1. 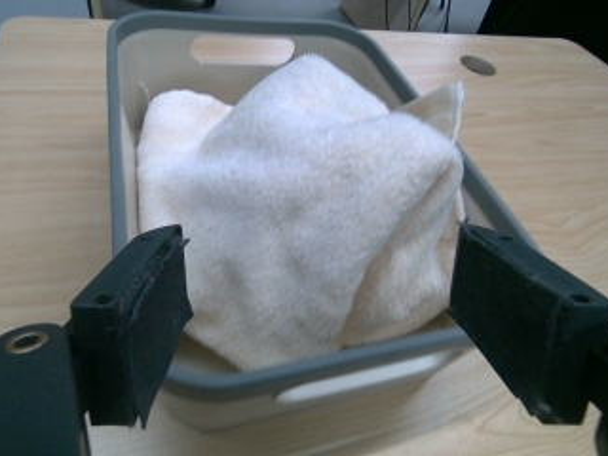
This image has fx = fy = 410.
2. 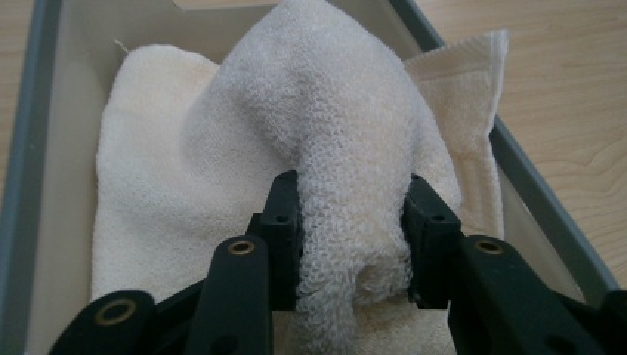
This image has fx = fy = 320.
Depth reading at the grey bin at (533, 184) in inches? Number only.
5.2
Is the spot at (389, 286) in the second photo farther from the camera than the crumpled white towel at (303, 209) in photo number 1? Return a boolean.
False
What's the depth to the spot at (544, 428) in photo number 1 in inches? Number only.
9.7
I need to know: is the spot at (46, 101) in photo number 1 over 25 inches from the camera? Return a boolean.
False
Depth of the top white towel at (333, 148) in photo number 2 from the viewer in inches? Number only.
3.5
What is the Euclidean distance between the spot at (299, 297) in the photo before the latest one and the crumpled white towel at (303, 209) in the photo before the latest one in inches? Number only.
1.4
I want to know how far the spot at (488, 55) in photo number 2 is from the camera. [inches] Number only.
5.4
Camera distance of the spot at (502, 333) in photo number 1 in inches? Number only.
3.4
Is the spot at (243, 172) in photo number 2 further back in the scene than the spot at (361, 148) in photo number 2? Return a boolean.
True
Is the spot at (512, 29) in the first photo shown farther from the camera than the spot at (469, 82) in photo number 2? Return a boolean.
True
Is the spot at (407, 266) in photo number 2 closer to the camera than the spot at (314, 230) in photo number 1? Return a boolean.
True
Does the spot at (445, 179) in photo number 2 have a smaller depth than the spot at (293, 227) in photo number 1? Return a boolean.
True
